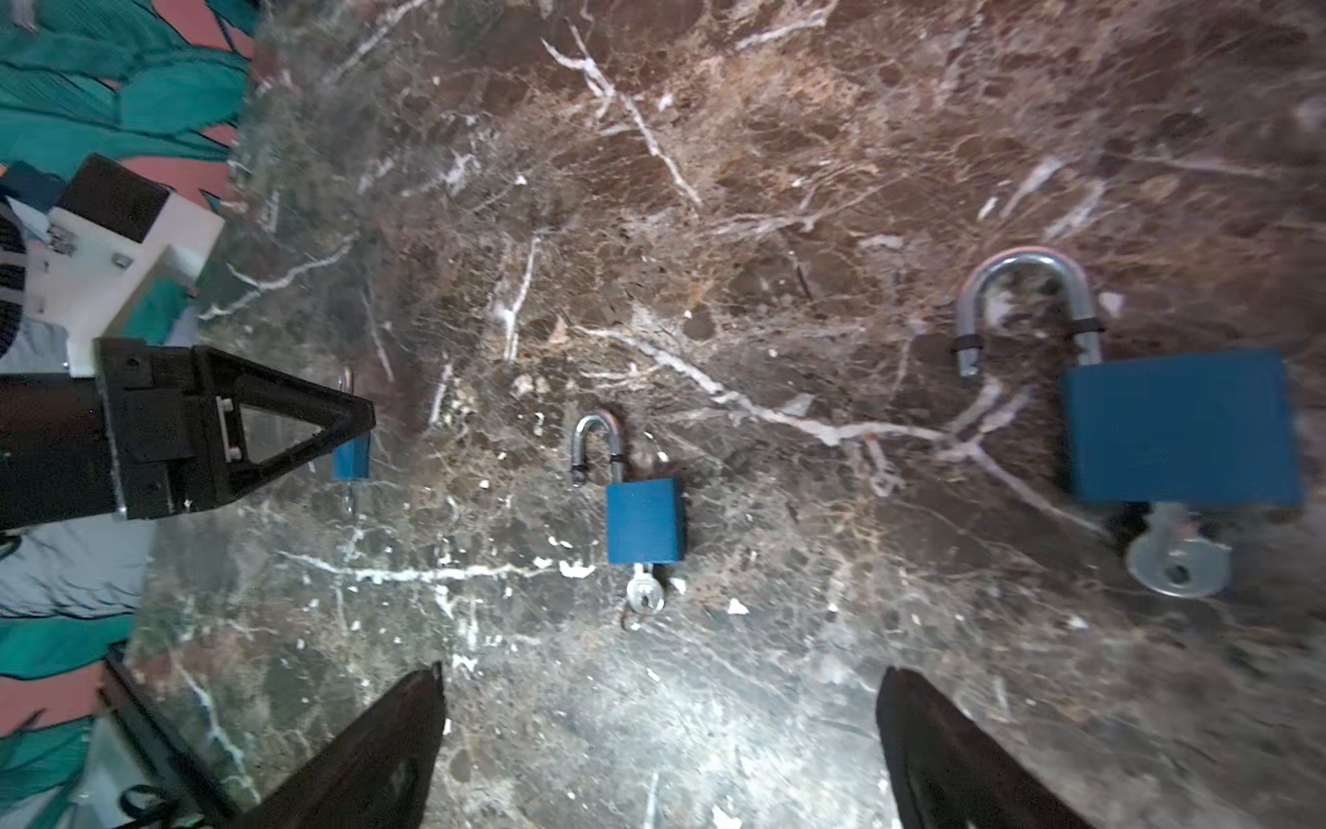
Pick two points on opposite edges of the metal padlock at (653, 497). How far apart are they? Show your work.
Real size ~ 3.8 cm
Edge pixels: (606, 519), (680, 485)
Apparent size = sqrt((680 - 606)**2 + (519 - 485)**2) = 81 px
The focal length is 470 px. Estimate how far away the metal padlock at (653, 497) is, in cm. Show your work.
Depth = focal length * real size / apparent size = 470 * 3.8 / 81 = 22.0 cm
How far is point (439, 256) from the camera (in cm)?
31.8
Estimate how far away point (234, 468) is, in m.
0.206
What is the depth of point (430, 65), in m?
0.348
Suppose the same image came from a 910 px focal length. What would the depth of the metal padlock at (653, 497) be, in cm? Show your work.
Depth = focal length * real size / apparent size = 910 * 3.8 / 81 = 42.7 cm
